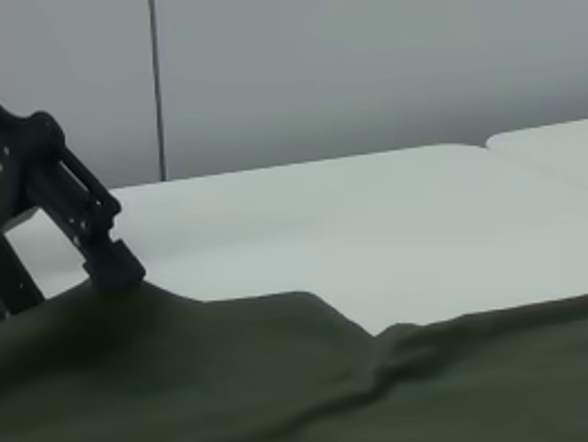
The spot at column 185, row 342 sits 23.0 in from the camera.
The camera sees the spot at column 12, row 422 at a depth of 20.6 in.
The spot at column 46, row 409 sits 20.9 in from the camera.
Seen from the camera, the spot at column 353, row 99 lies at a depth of 37.0 in.
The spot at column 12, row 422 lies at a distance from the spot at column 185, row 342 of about 3.6 in.
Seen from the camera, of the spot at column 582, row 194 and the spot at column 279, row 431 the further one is the spot at column 582, row 194.
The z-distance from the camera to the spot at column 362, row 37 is 36.5 in.
